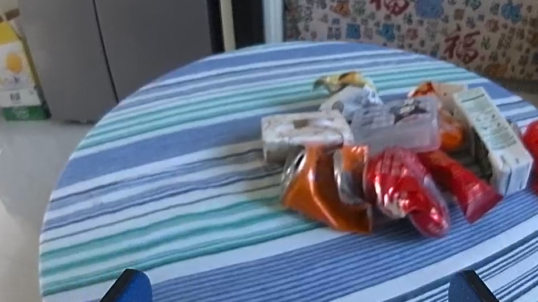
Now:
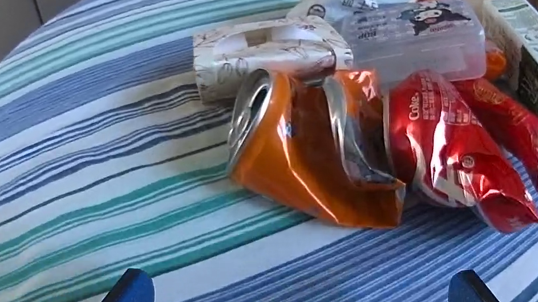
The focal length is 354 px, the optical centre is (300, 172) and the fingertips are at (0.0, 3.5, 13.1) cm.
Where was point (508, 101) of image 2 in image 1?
[452, 164]
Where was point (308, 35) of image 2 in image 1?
[330, 123]
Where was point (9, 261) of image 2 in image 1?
[139, 239]
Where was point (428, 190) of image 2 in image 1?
[382, 209]
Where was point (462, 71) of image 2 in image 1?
[424, 146]
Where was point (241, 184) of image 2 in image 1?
[287, 206]
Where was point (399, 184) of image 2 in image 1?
[368, 206]
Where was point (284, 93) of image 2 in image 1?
[312, 157]
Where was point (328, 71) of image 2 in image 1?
[339, 146]
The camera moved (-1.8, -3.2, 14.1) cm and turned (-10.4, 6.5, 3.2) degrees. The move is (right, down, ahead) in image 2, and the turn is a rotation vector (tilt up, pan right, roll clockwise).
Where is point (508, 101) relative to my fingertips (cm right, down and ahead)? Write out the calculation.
Same point in image 1: (452, 164)
Lens distortion: too large to triangulate
Estimated depth ≈ 18.2 cm
Right of the camera ≈ 12.4 cm
Down from the camera ≈ -4.2 cm
From the fingertips = (right, down, depth) - fingertips = (12.4, -4.2, 18.2) - (0.0, 3.5, 13.1) = (12.4, -7.7, 5.1) cm
Between the fingers? no
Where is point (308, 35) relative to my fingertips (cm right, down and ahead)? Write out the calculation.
Same point in image 1: (330, 123)
Lens distortion: small
Corrected for the turn = (330, 123) rotated by (10.4, -6.5, -3.2) degrees = (285, 55)
Parallax in x = 285 - 308 = -23 px
Pixels from centre = 285 - 300 = -15 px
Depth = (focal length × move right - pixels from centre × move ahead) / parallax = (354 × (-1.8) - (-15) × 14.1) / (-23) = (-637.2 - (-211.5)) / (-23) = -425.7 / (-23) = 18.5 cm
Right of the camera ≈ 0.5 cm
Down from the camera ≈ -7.6 cm
From the fingertips = (right, down, depth) - fingertips = (0.5, -7.6, 18.5) - (0.0, 3.5, 13.1) = (0.5, -11.1, 5.4) cm
Between the fingers? no
